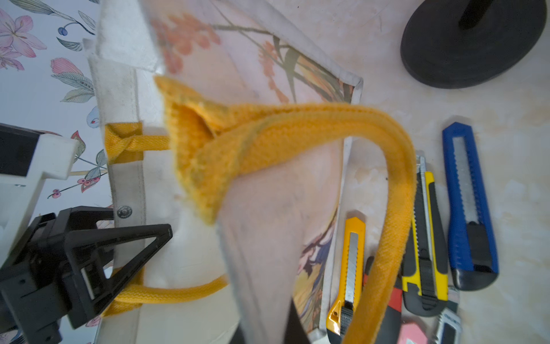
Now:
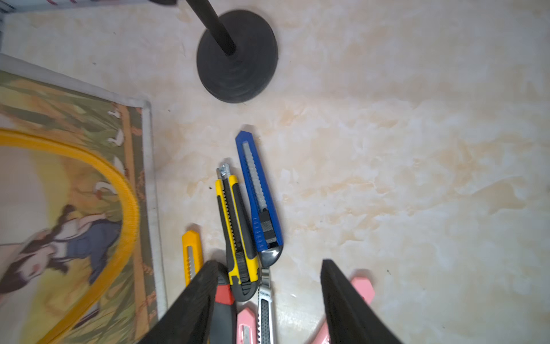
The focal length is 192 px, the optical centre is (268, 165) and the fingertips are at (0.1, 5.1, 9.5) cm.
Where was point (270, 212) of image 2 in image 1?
[486, 229]
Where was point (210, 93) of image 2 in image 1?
[411, 73]
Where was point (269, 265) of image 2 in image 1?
[463, 289]
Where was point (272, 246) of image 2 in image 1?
[480, 269]
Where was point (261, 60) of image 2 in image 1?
[517, 38]
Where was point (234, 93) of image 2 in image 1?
[458, 76]
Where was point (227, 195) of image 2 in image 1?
[416, 193]
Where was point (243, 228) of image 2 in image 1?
[437, 236]
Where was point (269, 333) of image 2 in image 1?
out of view
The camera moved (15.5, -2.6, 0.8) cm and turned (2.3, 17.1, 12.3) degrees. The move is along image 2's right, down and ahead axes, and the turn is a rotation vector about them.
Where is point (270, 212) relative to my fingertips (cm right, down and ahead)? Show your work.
Same point in image 1: (486, 229)
Lens distortion: small
With the camera's turn undone = (486, 229) rotated by (-2.3, -17.1, -12.3) degrees = (394, 190)
Shift in x = 394 - 270 = 124 px
Pixels from centre = 394 - 268 = 126 px
Depth = (focal length × move right - pixels from centre × move ahead) / shift = (192 × 15.5 - 126 × 0.8) / 124 = (2976 - 100.8) / 124 = 2875.2 / 124 = 23.2 cm
Right of the camera ≈ 0.2 cm
Down from the camera ≈ 5.4 cm
Offset = (right, down, depth) - fingertips = (0.2, 5.4, 23.2) - (0.1, 5.1, 9.5) = (0.1, 0.3, 13.7) cm
Would the fingertips close on that exact spot? no
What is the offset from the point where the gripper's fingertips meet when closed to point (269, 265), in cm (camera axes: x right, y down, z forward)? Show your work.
Same point in image 1: (463, 289)
Lens distortion: small
With the camera's turn undone = (463, 289) rotated by (-2.3, -17.1, -12.3) degrees = (391, 241)
Shift in x = 391 - 269 = 122 px
Pixels from centre = 391 - 268 = 123 px
Depth = (focal length × move right - pixels from centre × move ahead) / shift = (192 × 15.5 - 123 × 0.8) / 122 = (2976 - 98.4) / 122 = 2877.6 / 122 = 23.6 cm
Right of the camera ≈ 0.1 cm
Down from the camera ≈ 11.4 cm
Offset = (right, down, depth) - fingertips = (0.1, 11.4, 23.6) - (0.1, 5.1, 9.5) = (0.0, 6.3, 14.1) cm
Would the fingertips close on that exact spot? no
